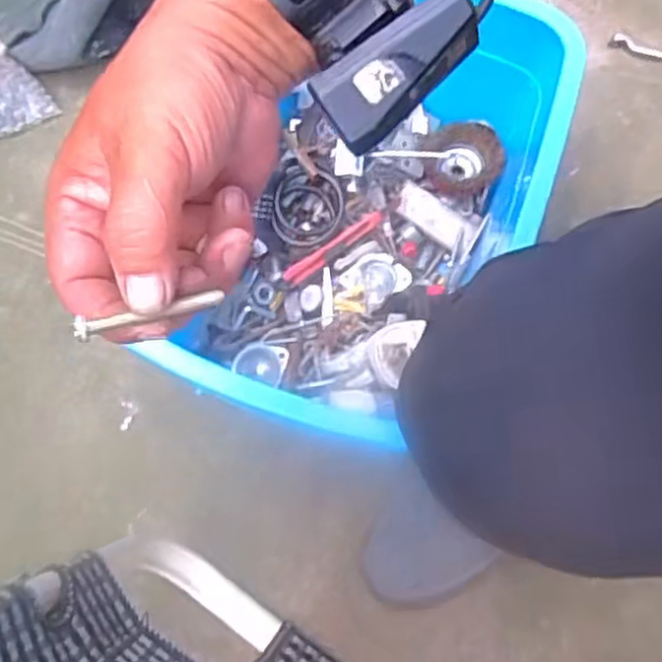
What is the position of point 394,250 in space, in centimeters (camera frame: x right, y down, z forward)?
(6.2, -7.9, 73.8)

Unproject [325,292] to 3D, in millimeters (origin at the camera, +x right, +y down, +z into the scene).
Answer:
(-6, -37, 711)

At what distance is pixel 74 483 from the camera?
2.291 ft

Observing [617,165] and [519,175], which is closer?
[519,175]

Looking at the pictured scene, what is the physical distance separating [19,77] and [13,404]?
0.353 meters

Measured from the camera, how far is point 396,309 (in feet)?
2.271

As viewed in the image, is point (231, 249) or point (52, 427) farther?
point (52, 427)

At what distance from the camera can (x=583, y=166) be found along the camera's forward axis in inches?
31.32

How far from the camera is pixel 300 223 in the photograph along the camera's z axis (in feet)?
2.419

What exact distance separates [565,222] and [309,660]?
1.600ft

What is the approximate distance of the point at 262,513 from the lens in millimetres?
673

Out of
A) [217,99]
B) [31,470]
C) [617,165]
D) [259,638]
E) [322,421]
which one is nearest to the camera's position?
[217,99]

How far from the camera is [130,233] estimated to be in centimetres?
25.0

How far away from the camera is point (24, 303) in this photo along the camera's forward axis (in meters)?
0.741

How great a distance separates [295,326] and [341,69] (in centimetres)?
42.5

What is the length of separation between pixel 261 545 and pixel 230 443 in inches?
3.87

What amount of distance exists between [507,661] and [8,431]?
0.496 metres

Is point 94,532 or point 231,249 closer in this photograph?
point 231,249

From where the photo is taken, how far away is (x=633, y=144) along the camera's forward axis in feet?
2.632

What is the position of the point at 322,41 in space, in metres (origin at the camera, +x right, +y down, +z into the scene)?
(-0.003, -0.115, 0.296)

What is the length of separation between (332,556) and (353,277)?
9.95 inches

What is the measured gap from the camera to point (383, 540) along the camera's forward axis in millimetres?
624

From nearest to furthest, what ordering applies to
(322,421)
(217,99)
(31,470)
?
(217,99)
(322,421)
(31,470)
